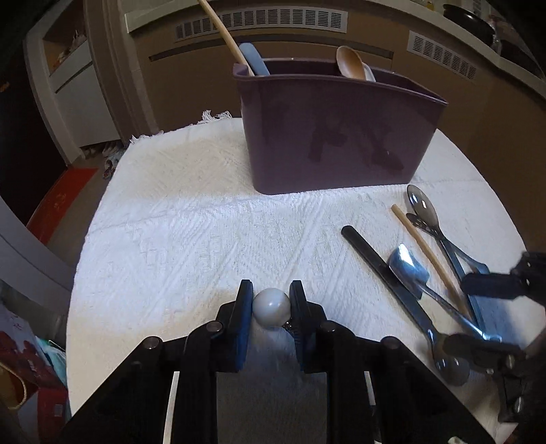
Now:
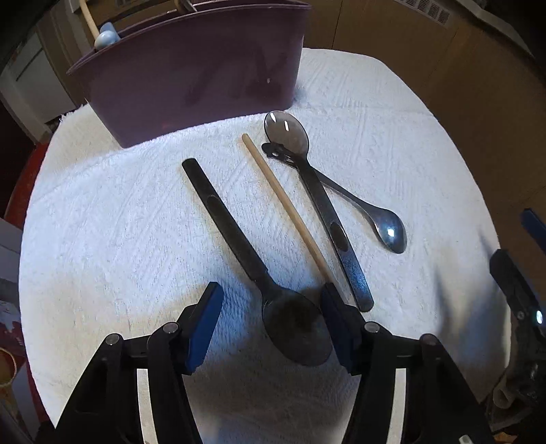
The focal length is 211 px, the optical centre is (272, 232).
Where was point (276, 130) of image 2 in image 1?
[418, 204]
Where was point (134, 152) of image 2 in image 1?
[285, 203]
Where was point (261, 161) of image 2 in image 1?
[414, 230]
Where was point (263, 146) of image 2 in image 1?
[407, 216]
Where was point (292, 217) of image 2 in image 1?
[443, 278]
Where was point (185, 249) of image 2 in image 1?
[378, 307]
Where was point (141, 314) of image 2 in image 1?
hidden
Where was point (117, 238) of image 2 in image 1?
hidden
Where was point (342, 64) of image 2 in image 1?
hidden
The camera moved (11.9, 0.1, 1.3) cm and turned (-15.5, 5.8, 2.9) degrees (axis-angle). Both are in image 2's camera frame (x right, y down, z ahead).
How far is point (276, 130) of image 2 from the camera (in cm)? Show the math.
Match in image 1: (418, 204)
Lens distortion: too large to triangulate
Estimated depth ≈ 15.4 cm
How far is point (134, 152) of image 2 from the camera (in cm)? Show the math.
Match in image 1: (285, 203)
Lens distortion: too large to triangulate
Estimated depth ≈ 15.5 cm
